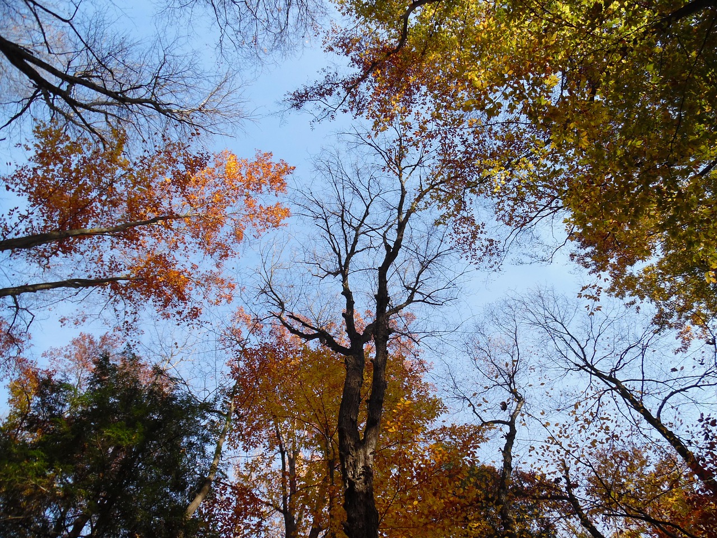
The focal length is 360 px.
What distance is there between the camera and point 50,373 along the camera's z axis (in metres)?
8.20

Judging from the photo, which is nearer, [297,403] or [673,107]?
[673,107]

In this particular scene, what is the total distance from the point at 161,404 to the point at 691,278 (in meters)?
13.4

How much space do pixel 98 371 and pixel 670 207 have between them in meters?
11.2

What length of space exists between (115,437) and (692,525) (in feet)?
41.3

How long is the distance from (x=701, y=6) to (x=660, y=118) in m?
1.25

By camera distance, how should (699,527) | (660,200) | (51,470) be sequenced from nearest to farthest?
(660,200), (51,470), (699,527)

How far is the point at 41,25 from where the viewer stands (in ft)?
19.0

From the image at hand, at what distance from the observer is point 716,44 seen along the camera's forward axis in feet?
11.9

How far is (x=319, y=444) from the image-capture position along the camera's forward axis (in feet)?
28.8

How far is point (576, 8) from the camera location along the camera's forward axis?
18.4 ft

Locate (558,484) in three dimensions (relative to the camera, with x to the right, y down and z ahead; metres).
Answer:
(4.73, 5.10, 8.50)

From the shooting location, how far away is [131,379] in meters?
8.52

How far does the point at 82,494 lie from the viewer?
6375 mm

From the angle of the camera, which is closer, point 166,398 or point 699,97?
point 699,97

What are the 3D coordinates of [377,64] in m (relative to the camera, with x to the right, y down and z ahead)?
(0.37, -4.07, 7.15)

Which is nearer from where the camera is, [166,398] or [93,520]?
[93,520]

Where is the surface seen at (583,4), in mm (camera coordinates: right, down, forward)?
(3643, -4278, 5812)

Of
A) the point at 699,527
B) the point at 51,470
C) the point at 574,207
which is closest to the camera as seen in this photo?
the point at 574,207

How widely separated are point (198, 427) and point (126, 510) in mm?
2236

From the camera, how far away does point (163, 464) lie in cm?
785

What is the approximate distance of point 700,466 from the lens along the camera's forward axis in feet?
24.6

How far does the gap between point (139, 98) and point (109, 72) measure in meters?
0.63
